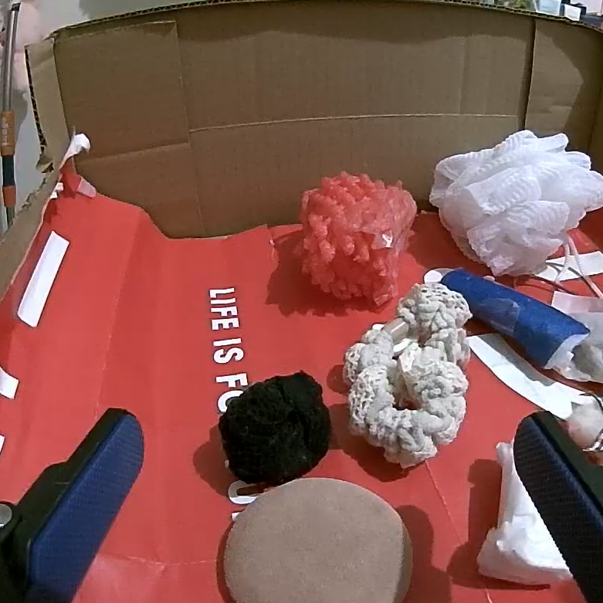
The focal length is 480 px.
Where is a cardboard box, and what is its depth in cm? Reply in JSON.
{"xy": [211, 111], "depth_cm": 24.0}
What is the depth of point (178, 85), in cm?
22.7
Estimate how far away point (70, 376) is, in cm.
15.6
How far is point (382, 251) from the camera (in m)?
0.200
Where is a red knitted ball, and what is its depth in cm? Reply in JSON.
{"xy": [357, 219], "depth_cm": 20.0}
